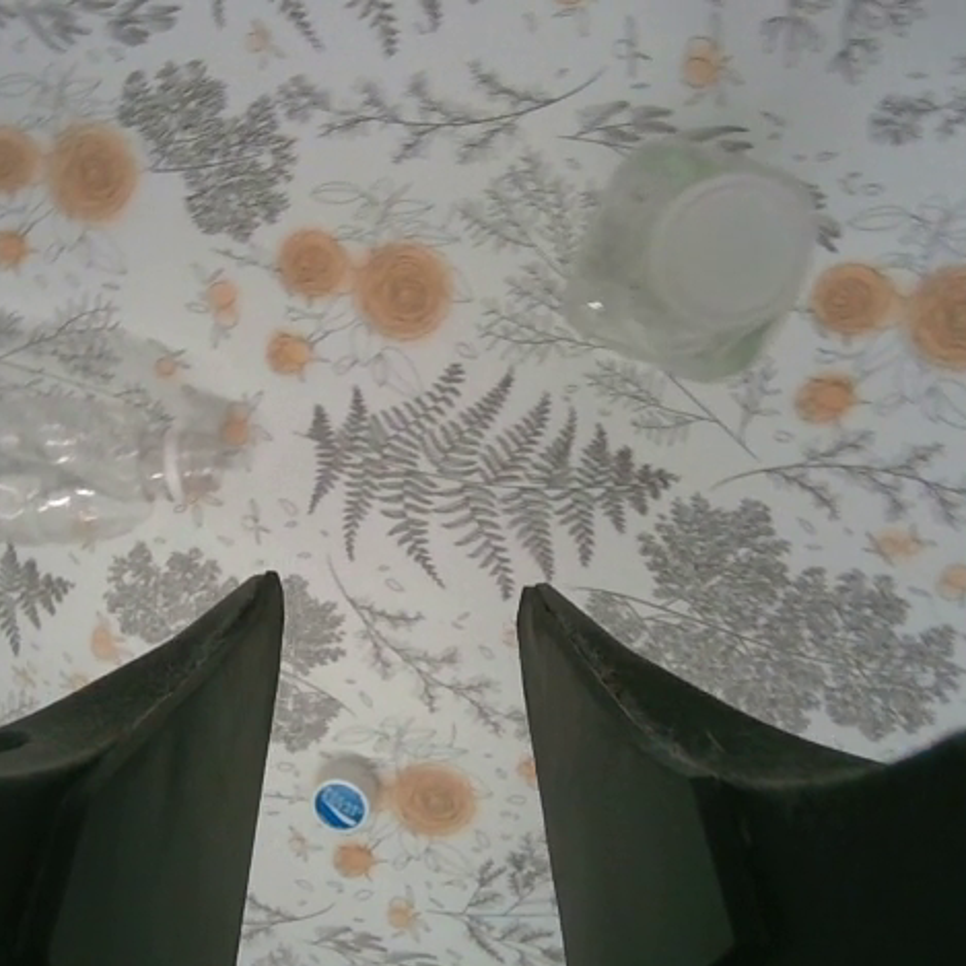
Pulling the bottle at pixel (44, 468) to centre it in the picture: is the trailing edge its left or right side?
Left

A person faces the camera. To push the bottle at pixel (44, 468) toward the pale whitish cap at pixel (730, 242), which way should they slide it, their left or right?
Left

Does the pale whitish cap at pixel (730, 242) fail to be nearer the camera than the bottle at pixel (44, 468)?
No

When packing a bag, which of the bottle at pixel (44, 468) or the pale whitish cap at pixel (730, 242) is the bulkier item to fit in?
The bottle

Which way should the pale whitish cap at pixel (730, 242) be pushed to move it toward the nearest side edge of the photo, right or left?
Right

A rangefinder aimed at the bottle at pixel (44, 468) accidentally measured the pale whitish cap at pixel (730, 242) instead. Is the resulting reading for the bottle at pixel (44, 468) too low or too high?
Too low

